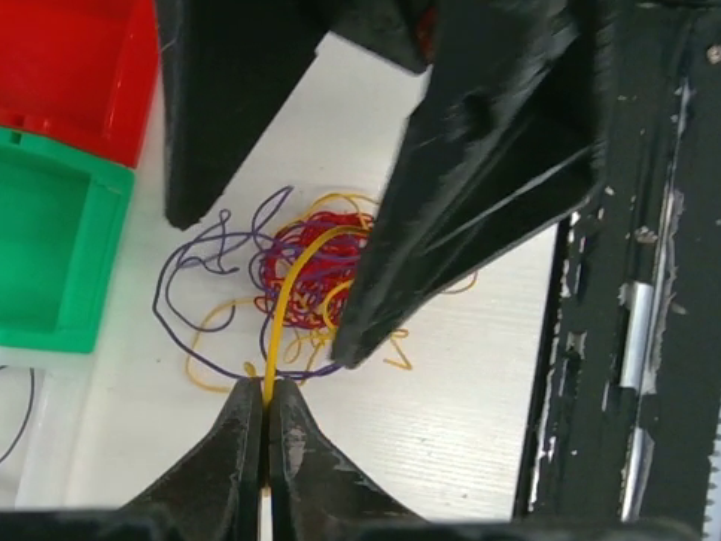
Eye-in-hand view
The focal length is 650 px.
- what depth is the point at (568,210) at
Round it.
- Roughly 17 centimeters from the viewpoint.
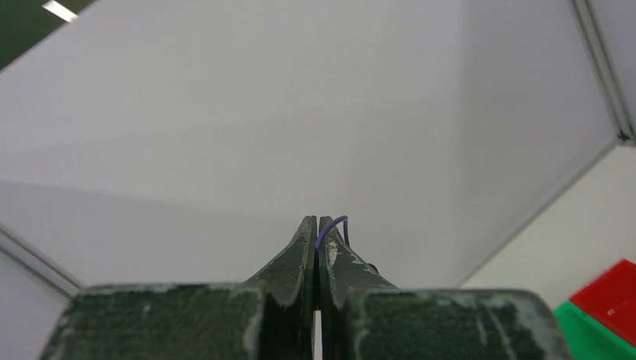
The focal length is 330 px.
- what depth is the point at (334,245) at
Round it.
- Roughly 11 centimeters from the viewpoint.
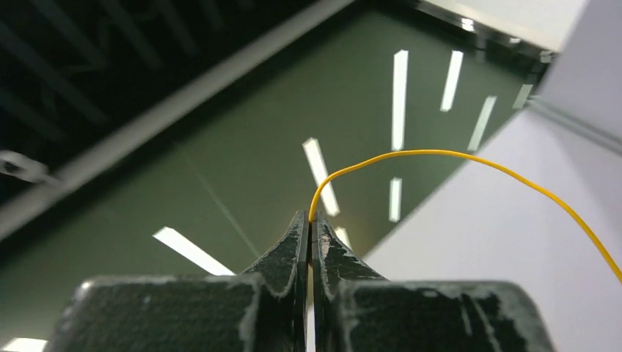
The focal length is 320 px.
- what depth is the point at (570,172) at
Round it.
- Roughly 74 centimeters from the viewpoint.
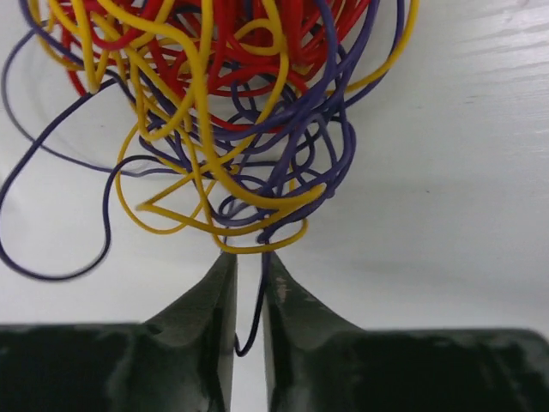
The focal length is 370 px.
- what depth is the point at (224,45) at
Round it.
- Roughly 10 centimeters from the viewpoint.
